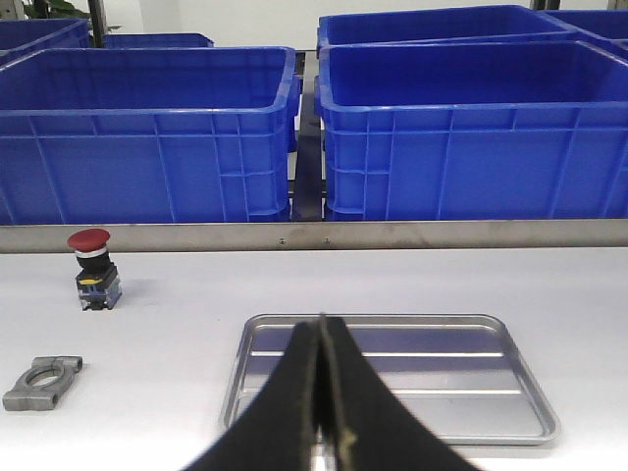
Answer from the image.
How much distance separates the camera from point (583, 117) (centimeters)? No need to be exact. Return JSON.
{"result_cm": 53}

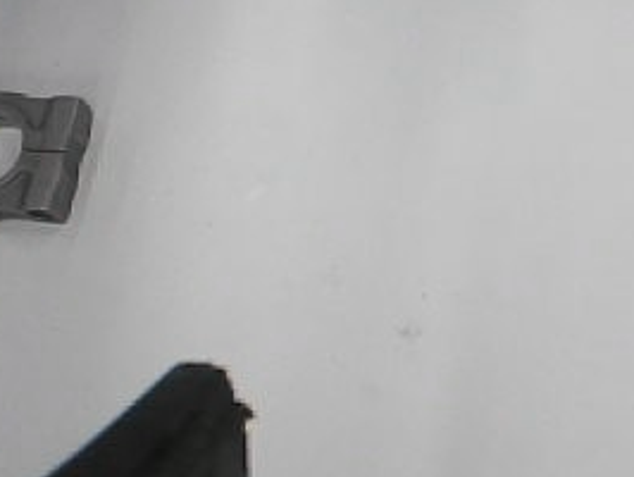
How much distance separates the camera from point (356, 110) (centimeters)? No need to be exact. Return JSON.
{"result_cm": 36}

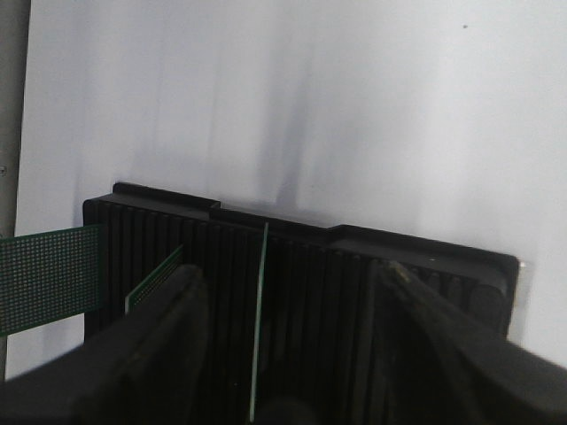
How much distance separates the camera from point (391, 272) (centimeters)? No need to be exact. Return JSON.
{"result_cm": 11}

